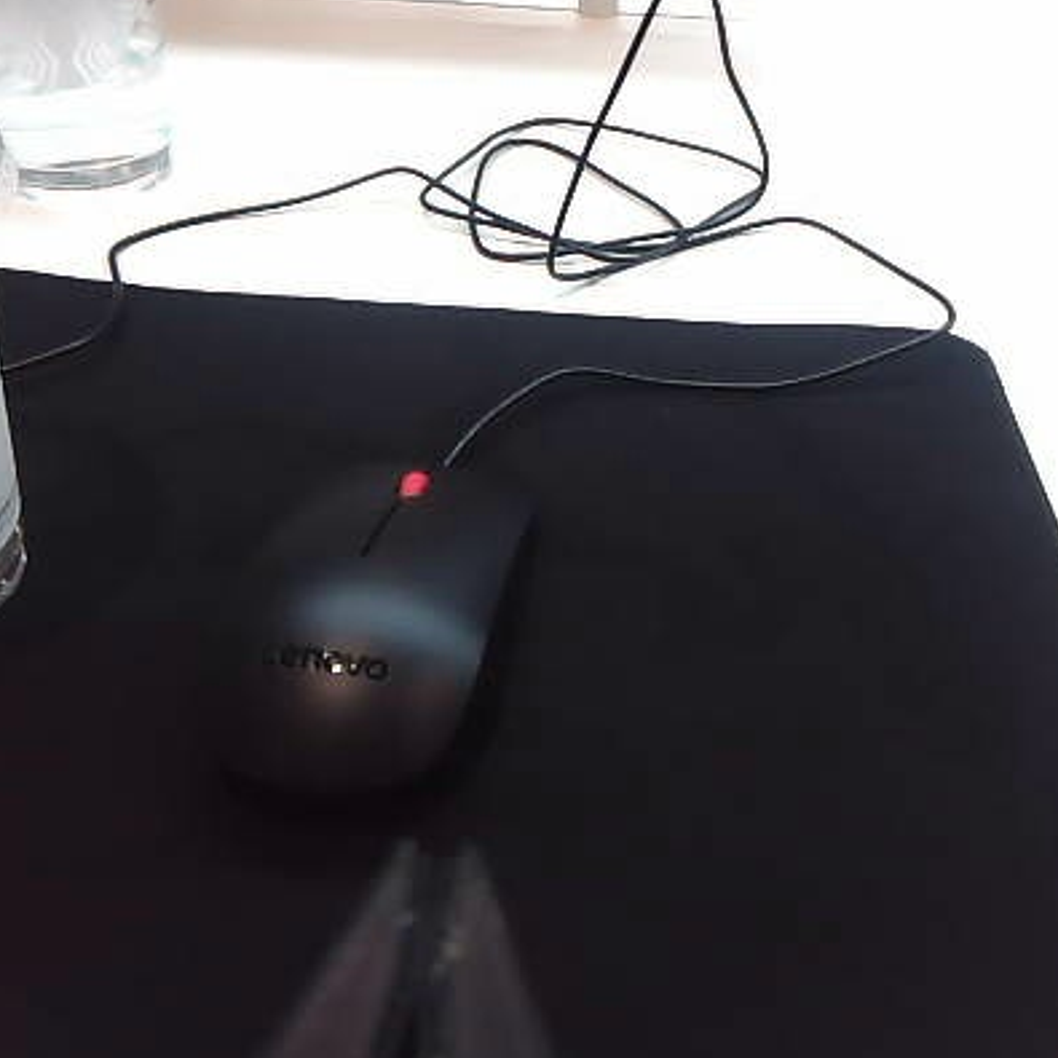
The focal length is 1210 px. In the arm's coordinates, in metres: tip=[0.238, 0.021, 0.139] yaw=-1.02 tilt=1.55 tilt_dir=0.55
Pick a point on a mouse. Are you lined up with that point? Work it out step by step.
Mouse: pixel (354, 644)
Going straight down, the gripper lands: below the picture
Error right in the picture ≈ -0.030 m
Error up in the picture ≈ 0.122 m
Picture right, in the arm's axes = (cos(yaw), sin(yaw)) = (cos(-1.02), sin(-1.02)) = (0.523, -0.852)
Picture up, in the arm's axes = (-sin(yaw), cos(yaw)) = (0.852, 0.523)
Move = error right × picture right + error up × picture up = -0.030 × (0.523, -0.852) + 0.122 × (0.852, 0.523) = (0.088, 0.089) m
New position = tip + move = (0.238, 0.021) + (0.088, 0.089) = (0.326, 0.110) m
Length of the move = √(0.088² + 0.089²) = 0.125 m
Lined up (within 0.02 m)? 0.125 ≥ 0.02, so no
